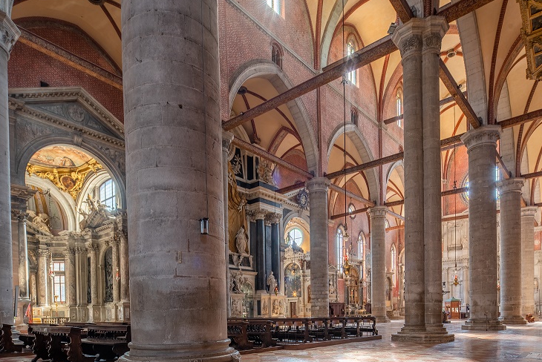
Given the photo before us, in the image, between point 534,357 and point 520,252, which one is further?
point 520,252

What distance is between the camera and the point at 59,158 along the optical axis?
2732 centimetres

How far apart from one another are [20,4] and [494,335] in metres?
21.0

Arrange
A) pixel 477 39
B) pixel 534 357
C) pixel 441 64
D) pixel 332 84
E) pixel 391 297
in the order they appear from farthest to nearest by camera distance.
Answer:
pixel 391 297
pixel 332 84
pixel 477 39
pixel 441 64
pixel 534 357

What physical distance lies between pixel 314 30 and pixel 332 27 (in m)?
1.03

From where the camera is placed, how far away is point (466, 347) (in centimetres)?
1019

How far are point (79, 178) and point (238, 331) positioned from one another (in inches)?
874

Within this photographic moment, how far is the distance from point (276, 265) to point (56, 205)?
1441 centimetres

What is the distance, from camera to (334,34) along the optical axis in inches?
976

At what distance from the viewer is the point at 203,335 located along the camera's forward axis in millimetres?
5135

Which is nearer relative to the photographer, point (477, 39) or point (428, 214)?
point (428, 214)

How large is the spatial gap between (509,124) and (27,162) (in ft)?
62.2

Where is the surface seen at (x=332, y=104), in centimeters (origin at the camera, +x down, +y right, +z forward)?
(-397, 321, 2491)

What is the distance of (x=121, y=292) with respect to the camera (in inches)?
941

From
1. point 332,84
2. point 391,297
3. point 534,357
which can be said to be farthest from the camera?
point 391,297

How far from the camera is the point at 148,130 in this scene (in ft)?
17.4

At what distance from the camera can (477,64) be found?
709 inches

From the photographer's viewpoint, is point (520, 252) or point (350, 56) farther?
point (520, 252)

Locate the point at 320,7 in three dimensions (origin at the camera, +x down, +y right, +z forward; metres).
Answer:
(-8.36, 2.38, 23.10)

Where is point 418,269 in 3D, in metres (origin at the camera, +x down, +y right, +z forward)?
(2.14, 3.55, 11.28)

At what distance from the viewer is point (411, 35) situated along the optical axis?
487 inches

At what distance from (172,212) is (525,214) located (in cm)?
2681

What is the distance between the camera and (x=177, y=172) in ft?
17.2
